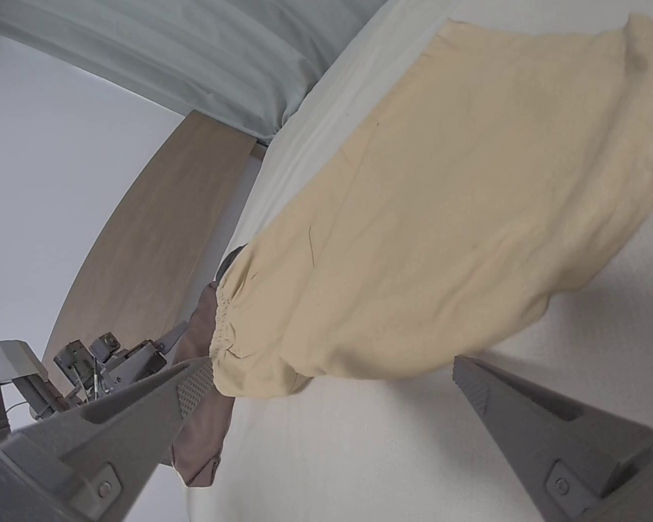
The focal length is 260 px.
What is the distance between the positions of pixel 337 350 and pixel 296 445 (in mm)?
107

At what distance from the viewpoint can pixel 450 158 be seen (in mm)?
145

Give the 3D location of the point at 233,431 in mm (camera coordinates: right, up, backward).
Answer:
(-127, -237, -317)

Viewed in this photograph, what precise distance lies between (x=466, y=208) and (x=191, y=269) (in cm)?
100.5

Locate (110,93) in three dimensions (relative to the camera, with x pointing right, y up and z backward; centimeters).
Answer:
(-116.7, 85.1, -96.0)

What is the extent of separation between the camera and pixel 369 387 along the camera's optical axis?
0.150 m

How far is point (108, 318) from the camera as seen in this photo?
72.7 cm

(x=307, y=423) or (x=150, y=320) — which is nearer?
(x=307, y=423)

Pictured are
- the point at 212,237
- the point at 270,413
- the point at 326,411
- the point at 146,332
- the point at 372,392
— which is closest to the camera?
the point at 372,392

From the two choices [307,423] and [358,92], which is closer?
[307,423]

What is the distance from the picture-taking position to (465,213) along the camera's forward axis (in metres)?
0.115

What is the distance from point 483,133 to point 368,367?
14.9 cm

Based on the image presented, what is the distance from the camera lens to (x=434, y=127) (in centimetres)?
17.2

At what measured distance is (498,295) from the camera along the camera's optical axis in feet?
0.301

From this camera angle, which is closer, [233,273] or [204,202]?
[233,273]

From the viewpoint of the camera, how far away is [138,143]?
1.005m

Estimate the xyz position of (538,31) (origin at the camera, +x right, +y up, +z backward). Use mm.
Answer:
(148, 153, -103)

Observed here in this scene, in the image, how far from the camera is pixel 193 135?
110.4 cm

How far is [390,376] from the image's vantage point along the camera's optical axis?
0.131 meters

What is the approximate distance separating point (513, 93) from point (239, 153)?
129.6 centimetres

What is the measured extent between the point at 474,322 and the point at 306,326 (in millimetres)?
110

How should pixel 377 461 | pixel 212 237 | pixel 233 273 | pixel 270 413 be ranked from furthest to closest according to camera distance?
1. pixel 212 237
2. pixel 233 273
3. pixel 270 413
4. pixel 377 461

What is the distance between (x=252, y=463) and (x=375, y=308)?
235mm
